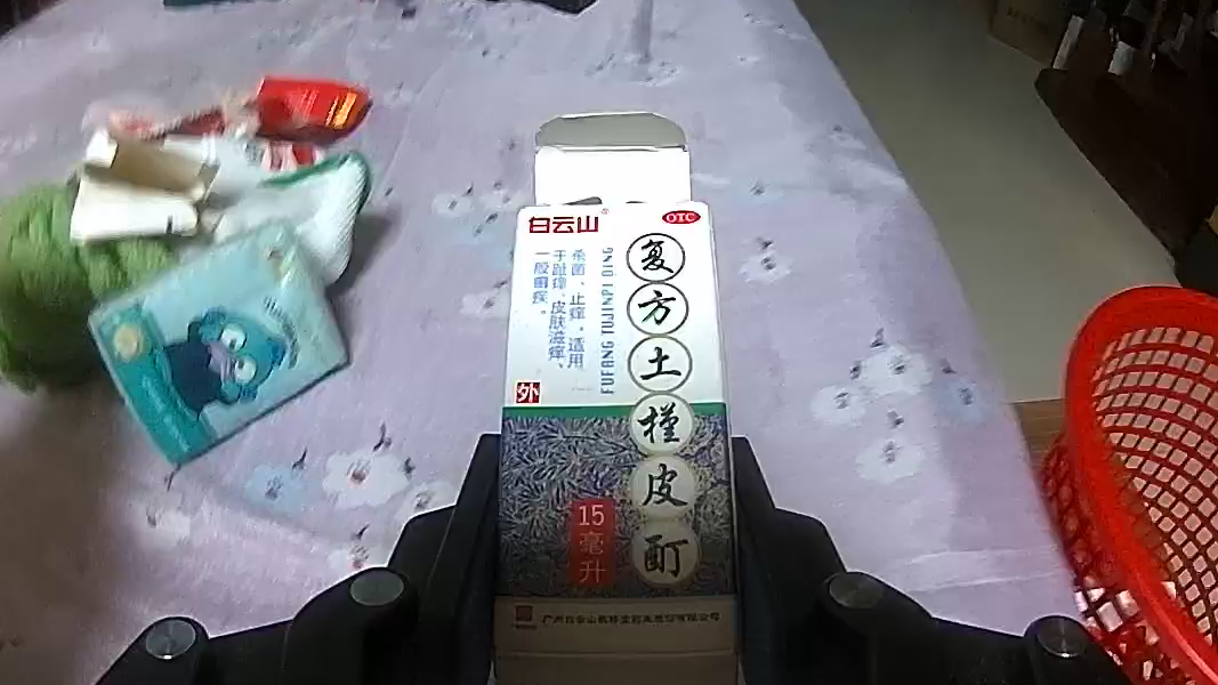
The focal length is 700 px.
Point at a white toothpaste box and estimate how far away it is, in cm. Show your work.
Pixel: (618, 496)
Opposite edges: (501, 471), (730, 471)
Apparent size = 730 - 501 = 229 px
True size ≈ 3.3 cm
Depth = focal length * true size / apparent size = 700 * 3.3 / 229 = 10.1 cm
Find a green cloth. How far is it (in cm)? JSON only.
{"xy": [40, 290], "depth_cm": 18.4}
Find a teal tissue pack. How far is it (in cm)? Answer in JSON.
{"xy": [218, 341], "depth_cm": 19.5}
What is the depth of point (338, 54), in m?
0.47
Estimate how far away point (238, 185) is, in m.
0.26
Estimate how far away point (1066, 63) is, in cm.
261.5
